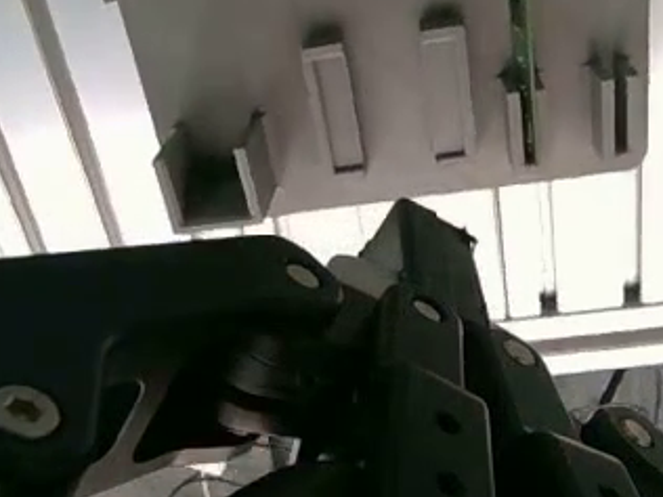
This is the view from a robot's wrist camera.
Q: How do the U-shaped bracket at [212, 175] and the spot at [353, 305] compare, which is closer to the camera?
A: the spot at [353, 305]
Q: From the spot at [66, 403], how far is the U-shaped bracket at [212, 175] in cm?
A: 29.3 cm
Q: Give the depth of the spot at [66, 403] relative to the camera. Answer in cm.
A: 7.8 cm
Q: I'd like the distance from the camera to the spot at [63, 191]. Answer in cm.
A: 39.0 cm
